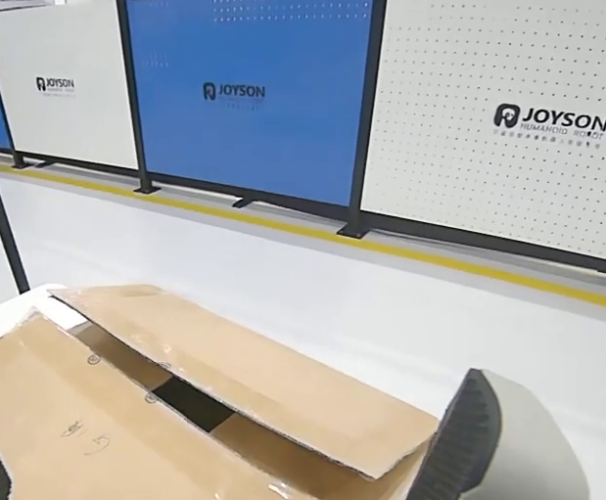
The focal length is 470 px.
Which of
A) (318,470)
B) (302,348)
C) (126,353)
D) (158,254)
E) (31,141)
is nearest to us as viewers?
(318,470)

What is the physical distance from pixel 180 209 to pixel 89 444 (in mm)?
2637

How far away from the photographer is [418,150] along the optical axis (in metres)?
2.400

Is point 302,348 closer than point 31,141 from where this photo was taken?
Yes

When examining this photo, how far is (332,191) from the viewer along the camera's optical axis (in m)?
2.632

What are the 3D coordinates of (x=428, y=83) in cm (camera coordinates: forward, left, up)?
(228.6, -52.3, 69.8)

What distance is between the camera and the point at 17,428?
263 millimetres

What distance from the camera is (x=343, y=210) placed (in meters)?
2.659

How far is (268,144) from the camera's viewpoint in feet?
8.868

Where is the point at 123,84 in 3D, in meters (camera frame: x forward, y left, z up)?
(2.981, 1.102, 0.995)

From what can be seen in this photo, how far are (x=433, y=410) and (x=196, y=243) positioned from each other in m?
1.438

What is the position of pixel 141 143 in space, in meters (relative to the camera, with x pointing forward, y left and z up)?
(3.079, 1.042, 0.666)

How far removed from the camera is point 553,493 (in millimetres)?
76

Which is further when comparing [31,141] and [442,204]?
[31,141]

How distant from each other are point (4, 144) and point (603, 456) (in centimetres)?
415.9

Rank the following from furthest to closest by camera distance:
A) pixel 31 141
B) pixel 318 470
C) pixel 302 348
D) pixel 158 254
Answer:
pixel 31 141
pixel 158 254
pixel 302 348
pixel 318 470

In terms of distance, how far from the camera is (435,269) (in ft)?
7.475

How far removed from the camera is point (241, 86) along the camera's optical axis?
2.647 m

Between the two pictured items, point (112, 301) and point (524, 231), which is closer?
point (112, 301)

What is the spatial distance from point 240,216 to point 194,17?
1.042 metres

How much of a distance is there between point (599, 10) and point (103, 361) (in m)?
2.239

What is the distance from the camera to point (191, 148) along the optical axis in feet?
9.612

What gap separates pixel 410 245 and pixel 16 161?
297.6 cm
